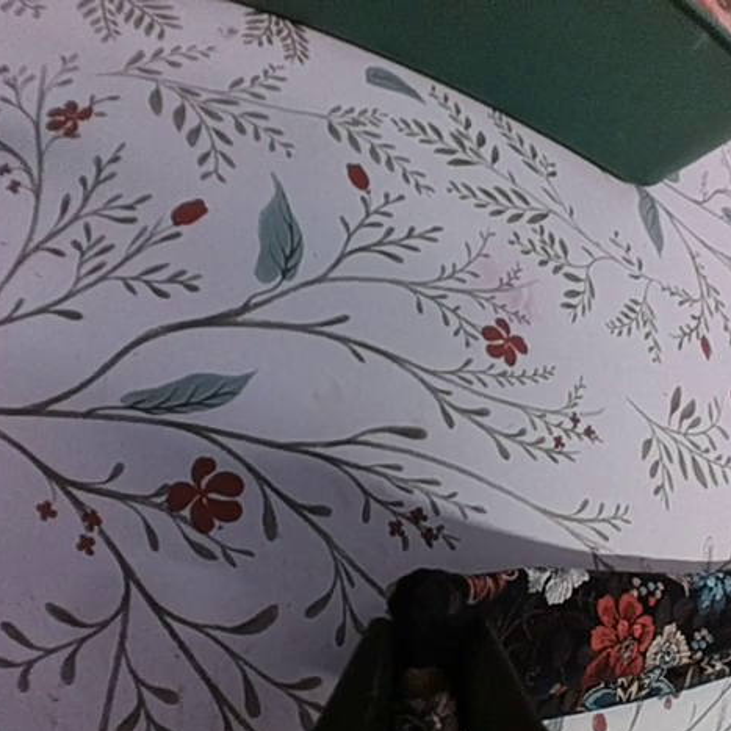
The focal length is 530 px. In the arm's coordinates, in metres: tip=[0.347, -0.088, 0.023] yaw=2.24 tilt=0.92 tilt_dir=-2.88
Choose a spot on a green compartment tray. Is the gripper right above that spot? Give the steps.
Green compartment tray: at (640, 85)
Where the gripper would land: (430, 638)
Offset right in the picture ≈ 0.066 m
Offset up in the picture ≈ 0.163 m
Picture right, in the arm's axes = (cos(yaw), sin(yaw)) = (cos(2.24), sin(2.24)) = (-0.620, 0.784)
Picture up, in the arm's axes = (-sin(yaw), cos(yaw)) = (-0.784, -0.620)
Move = offset right × picture right + offset up × picture up = 0.066 × (-0.620, 0.784) + 0.163 × (-0.784, -0.620) = (-0.169, -0.049) m
Target = tip + move = (0.347, -0.088) + (-0.169, -0.049) = (0.178, -0.137) m
Distance to move = √((-0.169)² + (-0.049)²) = 0.176 m
Lined up (within 0.02 m)? 0.176 ≥ 0.02, so no
